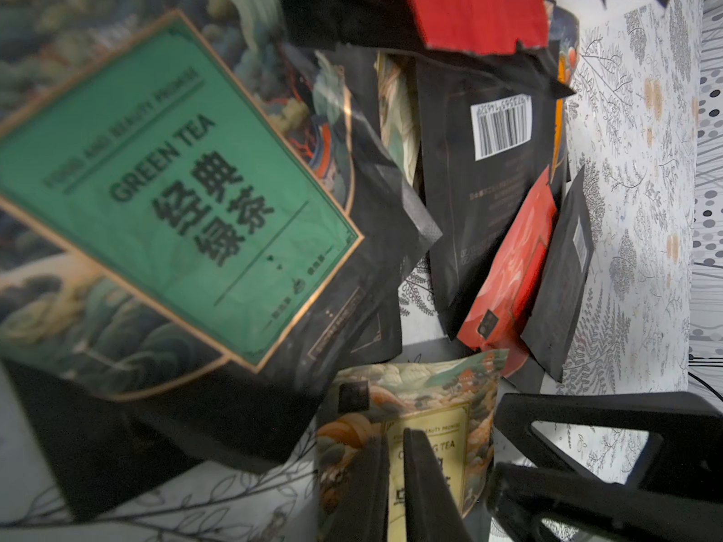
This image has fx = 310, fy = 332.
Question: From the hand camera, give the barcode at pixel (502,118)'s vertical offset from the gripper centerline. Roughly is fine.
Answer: 8 cm up.

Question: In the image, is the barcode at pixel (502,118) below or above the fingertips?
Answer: Above.

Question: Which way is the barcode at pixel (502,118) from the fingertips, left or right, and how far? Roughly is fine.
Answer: 4 cm right.

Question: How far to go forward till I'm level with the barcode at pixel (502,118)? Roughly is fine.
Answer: About 6 cm.

